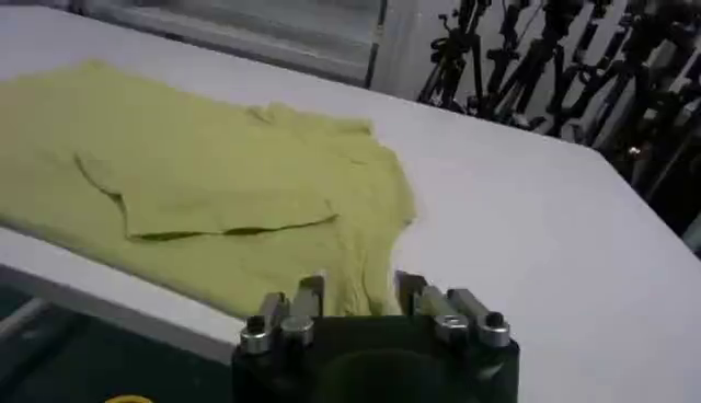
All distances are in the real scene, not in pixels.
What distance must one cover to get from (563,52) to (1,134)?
53.98 inches

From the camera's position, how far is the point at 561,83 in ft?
4.03

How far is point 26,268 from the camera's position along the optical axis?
233mm

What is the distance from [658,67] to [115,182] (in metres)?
1.44

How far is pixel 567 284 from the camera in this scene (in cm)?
32.4

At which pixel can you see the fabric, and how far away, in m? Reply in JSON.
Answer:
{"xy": [198, 186], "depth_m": 0.335}

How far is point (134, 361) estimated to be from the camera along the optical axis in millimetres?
930

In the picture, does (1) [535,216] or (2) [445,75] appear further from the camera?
(2) [445,75]

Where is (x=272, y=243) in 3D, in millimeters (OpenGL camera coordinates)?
(-67, -28, -294)

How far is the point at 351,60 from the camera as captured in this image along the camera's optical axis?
1156mm

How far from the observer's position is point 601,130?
1.18 metres

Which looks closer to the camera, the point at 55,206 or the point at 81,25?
the point at 55,206

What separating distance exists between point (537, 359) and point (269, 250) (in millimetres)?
209

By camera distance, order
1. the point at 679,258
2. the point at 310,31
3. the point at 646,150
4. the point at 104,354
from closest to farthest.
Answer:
the point at 679,258, the point at 104,354, the point at 646,150, the point at 310,31

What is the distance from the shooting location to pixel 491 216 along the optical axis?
0.40 metres

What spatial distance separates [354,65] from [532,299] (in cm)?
97.7

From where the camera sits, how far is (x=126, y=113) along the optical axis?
43.4 cm

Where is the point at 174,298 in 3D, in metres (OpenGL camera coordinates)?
(-0.119, -0.059, -0.238)
